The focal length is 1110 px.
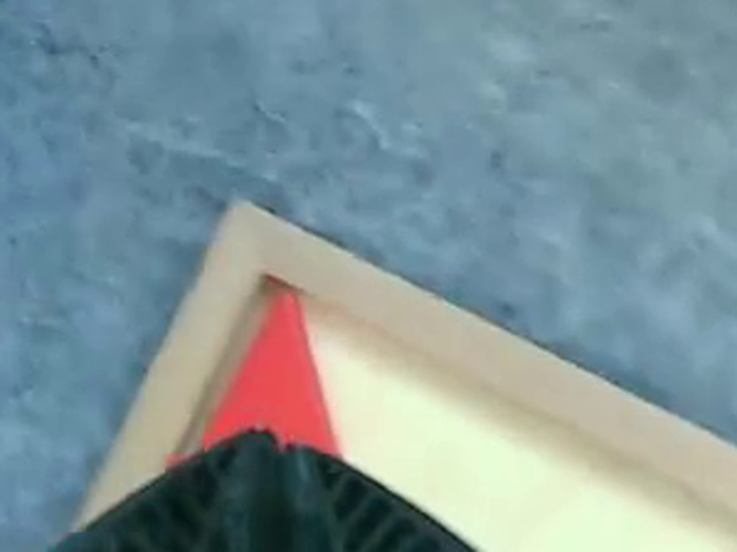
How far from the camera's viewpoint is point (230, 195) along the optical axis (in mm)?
204

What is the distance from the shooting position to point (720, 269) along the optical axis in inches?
7.77

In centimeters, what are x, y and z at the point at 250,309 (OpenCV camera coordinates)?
(-2.1, 0.6, 19.5)

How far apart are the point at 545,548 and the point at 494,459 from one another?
1.7 cm

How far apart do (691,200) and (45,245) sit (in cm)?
11.8

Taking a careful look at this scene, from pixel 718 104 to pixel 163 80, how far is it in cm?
10.1

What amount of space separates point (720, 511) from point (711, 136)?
65 mm

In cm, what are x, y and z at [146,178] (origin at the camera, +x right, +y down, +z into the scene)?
(-4.1, -1.8, 20.5)

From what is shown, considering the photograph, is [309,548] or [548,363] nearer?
[309,548]

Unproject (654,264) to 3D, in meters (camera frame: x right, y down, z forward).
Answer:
(0.051, -0.002, 0.198)

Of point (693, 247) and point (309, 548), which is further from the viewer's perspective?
point (693, 247)

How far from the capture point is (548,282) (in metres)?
0.199

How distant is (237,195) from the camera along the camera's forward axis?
0.204 m

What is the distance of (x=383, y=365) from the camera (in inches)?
7.77

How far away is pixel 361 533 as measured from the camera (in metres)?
0.111

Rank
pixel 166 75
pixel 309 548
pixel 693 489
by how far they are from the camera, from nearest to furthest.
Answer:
1. pixel 309 548
2. pixel 693 489
3. pixel 166 75

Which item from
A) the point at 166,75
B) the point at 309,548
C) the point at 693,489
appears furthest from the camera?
the point at 166,75

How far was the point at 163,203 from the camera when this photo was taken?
0.671ft

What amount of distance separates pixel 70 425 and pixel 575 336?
93 mm

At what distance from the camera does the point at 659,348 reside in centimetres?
19.7

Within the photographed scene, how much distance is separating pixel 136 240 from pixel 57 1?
0.160ft

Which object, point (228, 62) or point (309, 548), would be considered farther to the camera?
point (228, 62)

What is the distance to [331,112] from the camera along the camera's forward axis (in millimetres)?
205
